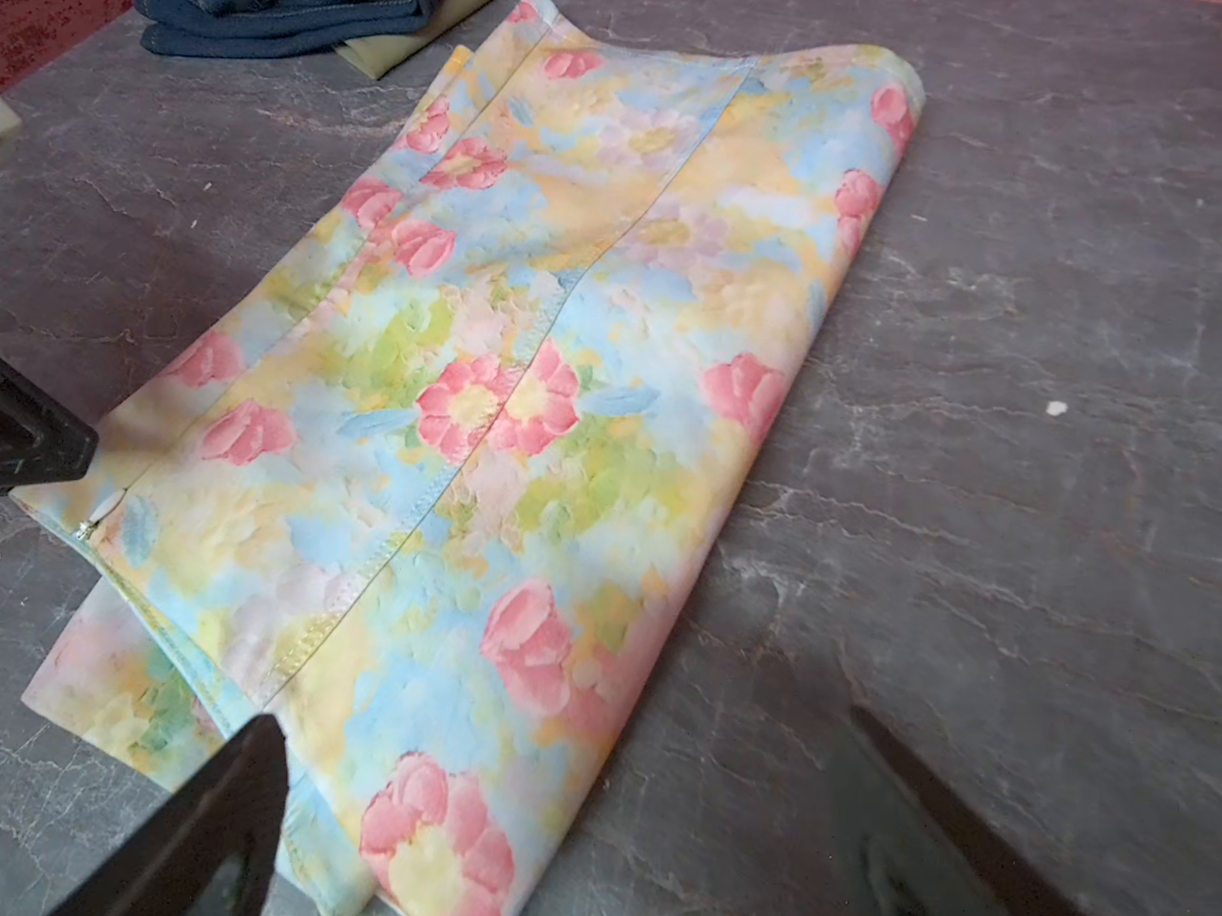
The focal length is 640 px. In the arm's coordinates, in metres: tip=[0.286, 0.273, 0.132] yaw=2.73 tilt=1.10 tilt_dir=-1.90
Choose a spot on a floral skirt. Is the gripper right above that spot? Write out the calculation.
Floral skirt: at (516, 383)
Going straight down, the gripper lands at: (610, 821)
Offset right in the picture: about -0.028 m
Offset up in the picture: about 0.135 m
Picture right, in the arm's axes = (cos(yaw), sin(yaw)) = (cos(2.73), sin(2.73)) = (-0.916, 0.400)
Picture up, in the arm's axes = (-sin(yaw), cos(yaw)) = (-0.400, -0.916)
Move = offset right * picture right + offset up * picture up = -0.028 * (-0.916, 0.400) + 0.135 * (-0.400, -0.916) = (-0.028, -0.135) m
Goal = tip + move = (0.286, 0.273) + (-0.028, -0.135) = (0.258, 0.138) m
Length of the move = sqrt((-0.028)^2 + (-0.135)^2) = 0.138 m
Lined up (within 0.02 m)? 0.138 >= 0.02, so no
